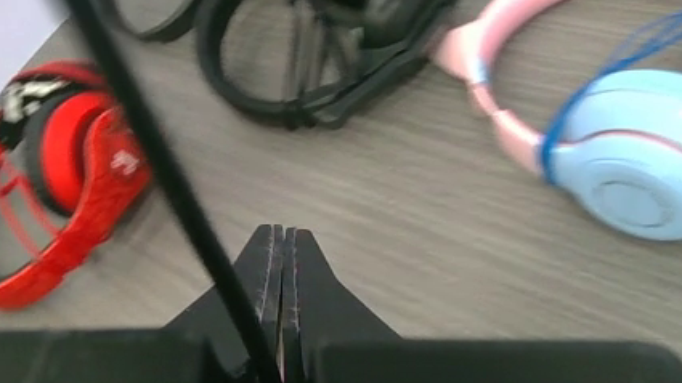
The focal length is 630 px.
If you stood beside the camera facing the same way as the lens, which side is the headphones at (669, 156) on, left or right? Right.
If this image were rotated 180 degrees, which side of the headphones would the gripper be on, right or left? Right.
